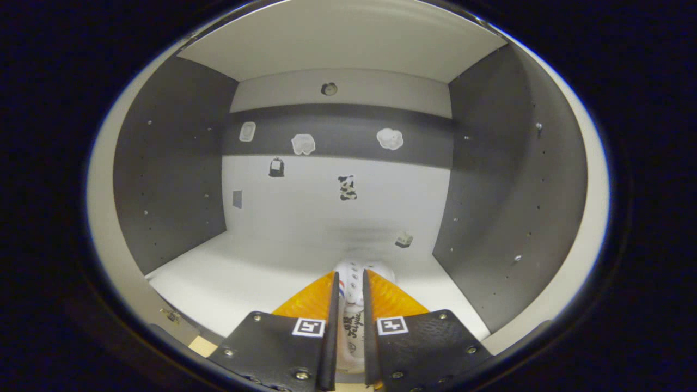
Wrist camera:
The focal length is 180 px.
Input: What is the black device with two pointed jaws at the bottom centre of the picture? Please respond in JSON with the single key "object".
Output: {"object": "gripper"}
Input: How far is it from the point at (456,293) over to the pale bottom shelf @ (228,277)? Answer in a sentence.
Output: The estimated distance from the pale bottom shelf @ (228,277) to the point at (456,293) is 0.351 m.
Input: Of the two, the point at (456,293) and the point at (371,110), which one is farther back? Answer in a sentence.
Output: Of the point at (456,293) and the point at (371,110), the camera is farther from the point at (371,110).
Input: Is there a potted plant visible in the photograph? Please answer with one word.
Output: No
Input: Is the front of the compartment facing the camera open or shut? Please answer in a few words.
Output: It is open.
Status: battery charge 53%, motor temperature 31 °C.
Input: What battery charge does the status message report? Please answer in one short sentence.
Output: The reported battery charge is 53%.
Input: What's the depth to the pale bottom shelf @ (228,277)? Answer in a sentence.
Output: In camera coordinates, the pale bottom shelf @ (228,277) has a depth of 0.198 m.
